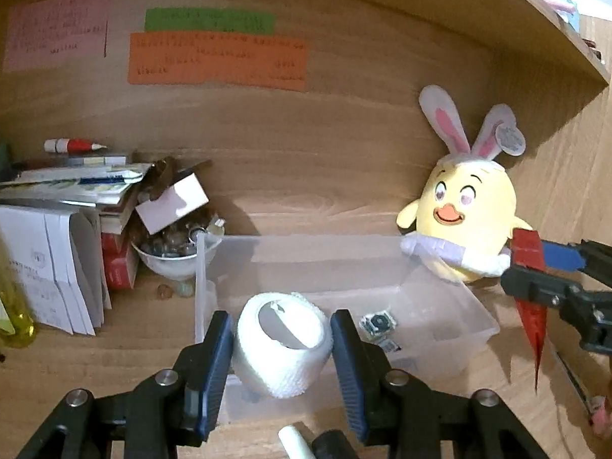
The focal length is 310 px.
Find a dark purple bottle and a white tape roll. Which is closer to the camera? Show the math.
Dark purple bottle: pixel (331, 448), depth ≈ 17.4 cm
White tape roll: pixel (281, 367), depth ≈ 10.1 cm
Comparison: 10.1 < 17.4
Answer: white tape roll
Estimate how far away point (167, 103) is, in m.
0.31
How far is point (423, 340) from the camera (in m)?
0.30
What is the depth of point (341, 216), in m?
0.45
